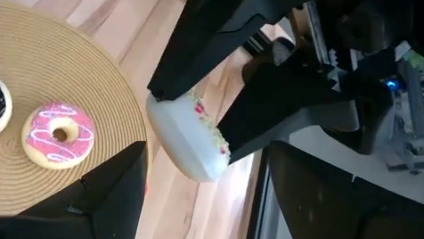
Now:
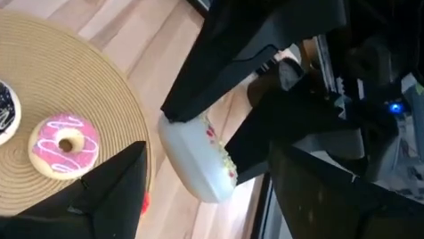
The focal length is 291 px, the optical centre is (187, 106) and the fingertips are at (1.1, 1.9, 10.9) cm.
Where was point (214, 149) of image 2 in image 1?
[203, 127]
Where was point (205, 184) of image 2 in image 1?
[197, 163]
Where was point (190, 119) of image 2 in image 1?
[178, 96]
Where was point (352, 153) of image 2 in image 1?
[346, 126]
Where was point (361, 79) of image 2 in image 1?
[354, 49]
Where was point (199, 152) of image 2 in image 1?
[188, 131]
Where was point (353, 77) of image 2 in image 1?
[345, 47]
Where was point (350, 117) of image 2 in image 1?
[344, 89]
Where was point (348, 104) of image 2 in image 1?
[342, 76]
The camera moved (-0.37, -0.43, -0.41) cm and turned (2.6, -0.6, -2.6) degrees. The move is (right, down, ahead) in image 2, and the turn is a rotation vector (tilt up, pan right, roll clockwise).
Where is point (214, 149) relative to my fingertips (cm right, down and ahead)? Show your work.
Same point in image 1: (203, 127)
Lens distortion: small
With the camera's turn undone = (203, 127) rotated by (-2.6, 0.6, 2.6) degrees = (205, 141)
Parallax in x = 205 − 214 = -9 px, too small to triangulate
Estimated depth ≈ 11.3 cm
Right of the camera = (x − centre x) × depth ÷ focal length = (214 − 187) × 11.3 ÷ 291 = 1.0 cm
Down from the camera = (y − centre y) × depth ÷ focal length = (149 − 106) × 11.3 ÷ 291 = 1.7 cm
From the fingertips = (right, down, depth) − fingertips = (1.0, 1.7, 11.3) − (1.1, 1.9, 10.9) = (-0.1, -0.2, 0.4) cm
Between the fingers? yes
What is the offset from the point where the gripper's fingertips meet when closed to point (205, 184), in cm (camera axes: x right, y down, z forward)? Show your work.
Same point in image 1: (197, 163)
Lens distortion: small
With the camera's turn undone = (197, 163) rotated by (-2.6, 0.6, 2.6) degrees = (197, 177)
Parallax in x = 197 − 205 = -8 px, too small to triangulate
Estimated depth ≈ 11.4 cm
Right of the camera = (x − centre x) × depth ÷ focal length = (205 − 187) × 11.4 ÷ 291 = 0.7 cm
Down from the camera = (y − centre y) × depth ÷ focal length = (184 − 106) × 11.4 ÷ 291 = 3.1 cm
From the fingertips = (right, down, depth) − fingertips = (0.7, 3.1, 11.4) − (1.1, 1.9, 10.9) = (-0.4, 1.2, 0.5) cm
Between the fingers? maybe
